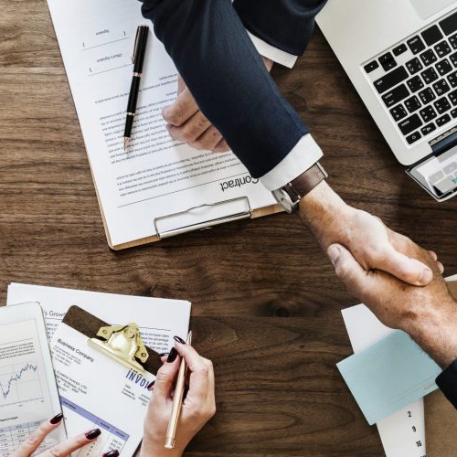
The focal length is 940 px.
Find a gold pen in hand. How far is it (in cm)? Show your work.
Location: (177, 399)
Opposite edges: (169, 448), (189, 332)
Span in pixels = √((189 − 169)² + (448 − 332)²) = 118 px
True span ≈ 13.1 cm
Depth = focal length × true span / span in pixels = 940 × 13.1 / 118 = 104.4 cm
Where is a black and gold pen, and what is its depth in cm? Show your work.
Location: (135, 79)
Opposite edges: (125, 148), (143, 26)
Span in pixels = √((143 − 125)² + (148 − 26)²) = 123 px
True span ≈ 14.1 cm
Depth = focal length × true span / span in pixels = 940 × 14.1 / 123 = 107.8 cm
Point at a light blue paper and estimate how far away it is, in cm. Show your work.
Location: (388, 376)
Opposite edges: (349, 389), (433, 360)
Span in pixels = √((433 − 349)² + (389 − 360)²) = 89 px
True span ≈ 10.3 cm
Depth = focal length × true span / span in pixels = 940 × 10.3 / 89 = 108.8 cm
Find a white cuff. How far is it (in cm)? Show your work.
Location: (293, 164)
Opposite edges: (264, 186), (316, 143)
Span in pixels = √((316 − 264)² + (186 − 143)²) = 67 px
True span ≈ 6.8 cm
Depth = focal length × true span / span in pixels = 940 × 6.8 / 67 = 95.4 cm
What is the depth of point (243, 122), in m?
0.922
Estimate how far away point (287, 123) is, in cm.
92.9
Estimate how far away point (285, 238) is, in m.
1.091
